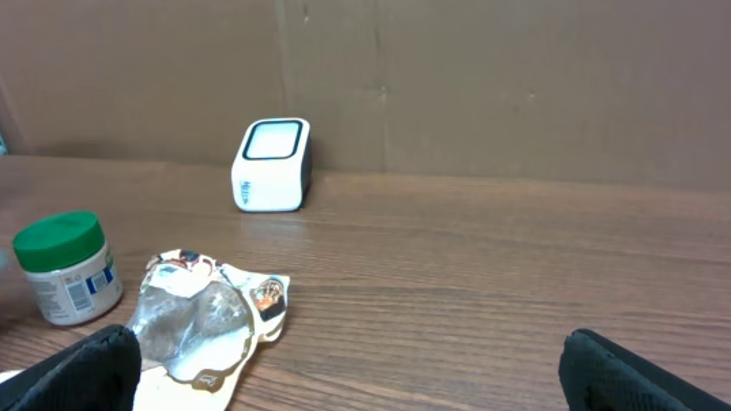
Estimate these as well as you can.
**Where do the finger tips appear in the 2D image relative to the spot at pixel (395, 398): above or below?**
above

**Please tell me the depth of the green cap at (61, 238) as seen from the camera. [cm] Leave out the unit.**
37.2

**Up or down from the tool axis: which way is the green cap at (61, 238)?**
down

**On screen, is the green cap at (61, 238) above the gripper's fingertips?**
yes

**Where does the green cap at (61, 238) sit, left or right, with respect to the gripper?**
left

